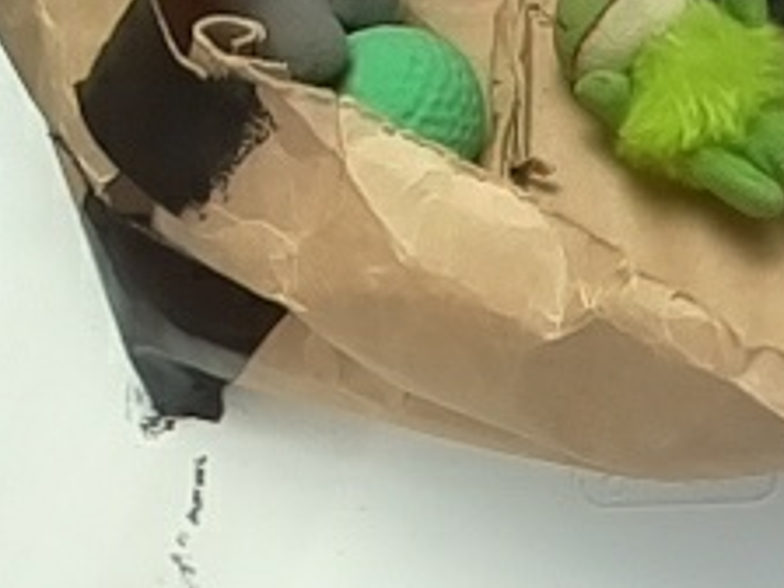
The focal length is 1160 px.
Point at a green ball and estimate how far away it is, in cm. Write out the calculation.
Pixel: (411, 78)
Edges: (350, 48), (484, 115)
Apparent size = √((484 - 350)² + (115 - 48)²) = 150 px
Actual size ≈ 3.3 cm
Depth = focal length × actual size / apparent size = 1160 × 3.3 / 150 = 25.5 cm
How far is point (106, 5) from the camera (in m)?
0.177
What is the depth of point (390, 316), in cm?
17.6
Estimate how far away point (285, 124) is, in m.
0.170
